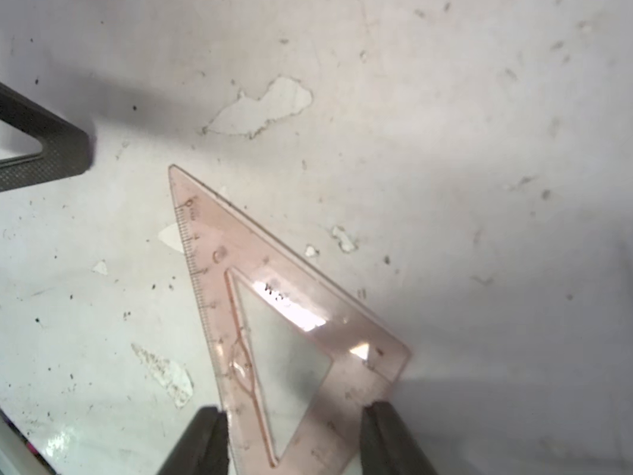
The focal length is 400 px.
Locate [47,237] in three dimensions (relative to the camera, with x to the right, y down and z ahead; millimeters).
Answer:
(-117, -1, 166)

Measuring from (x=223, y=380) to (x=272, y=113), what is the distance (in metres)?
0.078

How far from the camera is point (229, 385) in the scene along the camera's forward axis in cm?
12.7

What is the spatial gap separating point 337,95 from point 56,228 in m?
0.136

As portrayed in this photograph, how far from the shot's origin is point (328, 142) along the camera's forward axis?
10.0 centimetres

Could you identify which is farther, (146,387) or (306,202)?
(146,387)

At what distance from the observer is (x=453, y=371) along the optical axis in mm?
95

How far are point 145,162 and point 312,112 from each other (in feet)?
0.216

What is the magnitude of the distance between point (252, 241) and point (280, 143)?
0.028m

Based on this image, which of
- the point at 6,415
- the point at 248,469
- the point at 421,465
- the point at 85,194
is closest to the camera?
the point at 421,465

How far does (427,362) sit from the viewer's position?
0.097 metres

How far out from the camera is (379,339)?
102 mm

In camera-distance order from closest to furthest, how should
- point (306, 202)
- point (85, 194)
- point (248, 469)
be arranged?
point (306, 202)
point (248, 469)
point (85, 194)

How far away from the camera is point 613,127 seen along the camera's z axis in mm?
74

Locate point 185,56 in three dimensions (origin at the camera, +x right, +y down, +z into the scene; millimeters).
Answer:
(-41, -52, 117)

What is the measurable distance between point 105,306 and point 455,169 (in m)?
0.135

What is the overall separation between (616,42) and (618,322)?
0.047m

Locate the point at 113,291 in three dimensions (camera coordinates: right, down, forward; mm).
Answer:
(-77, 19, 149)

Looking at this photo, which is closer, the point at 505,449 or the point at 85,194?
the point at 505,449

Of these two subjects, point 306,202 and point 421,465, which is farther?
point 306,202

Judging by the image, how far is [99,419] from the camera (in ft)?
0.537

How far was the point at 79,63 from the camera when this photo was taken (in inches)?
5.55

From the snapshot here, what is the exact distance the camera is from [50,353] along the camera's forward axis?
0.176 meters
